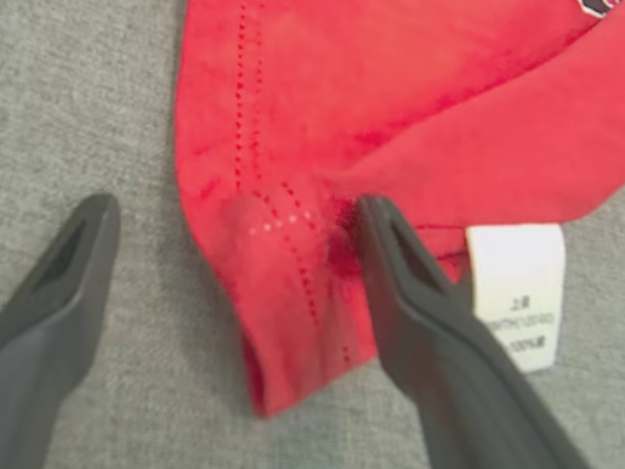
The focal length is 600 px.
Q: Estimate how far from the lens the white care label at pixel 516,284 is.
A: The camera is 126mm from the white care label at pixel 516,284.
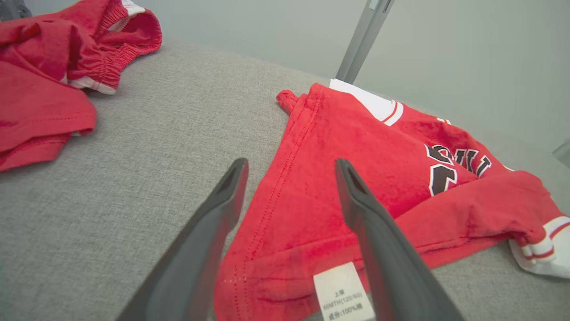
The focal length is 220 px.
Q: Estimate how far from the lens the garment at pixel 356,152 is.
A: The camera is 207mm from the garment at pixel 356,152.
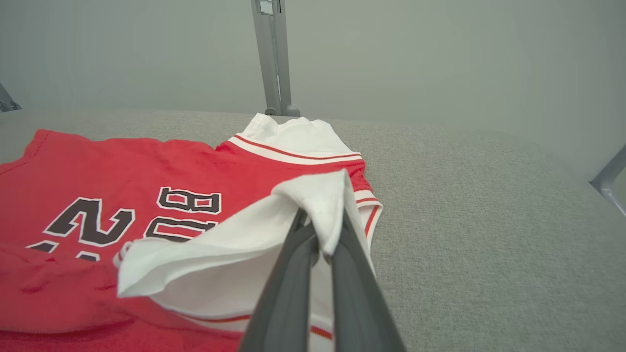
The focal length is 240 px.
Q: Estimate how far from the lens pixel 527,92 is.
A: The camera is 518mm from pixel 527,92.
